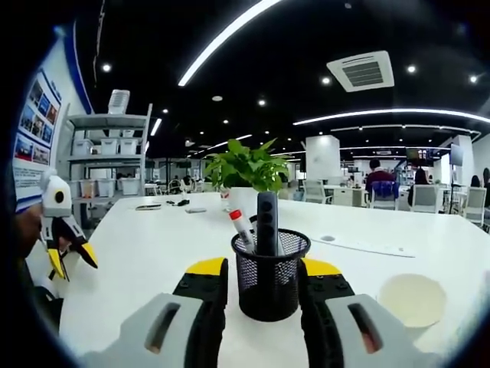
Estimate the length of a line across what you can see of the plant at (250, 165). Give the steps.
Actual size ≈ 35.2 cm
Endpoints: (208, 165), (285, 165)
Apparent size = 285 - 208 = 77 px
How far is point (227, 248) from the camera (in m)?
0.366
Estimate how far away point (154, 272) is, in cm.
22.0
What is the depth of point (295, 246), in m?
0.193
